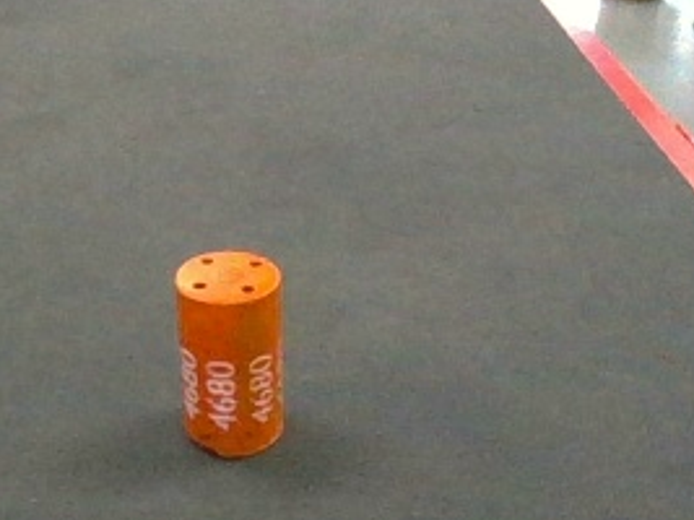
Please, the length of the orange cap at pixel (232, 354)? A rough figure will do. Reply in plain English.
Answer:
That's around 89 mm.
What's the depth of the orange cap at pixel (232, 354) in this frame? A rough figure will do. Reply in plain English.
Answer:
Somewhere near 425 mm.
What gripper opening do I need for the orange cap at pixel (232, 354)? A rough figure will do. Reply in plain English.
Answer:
It's about 42 mm across.
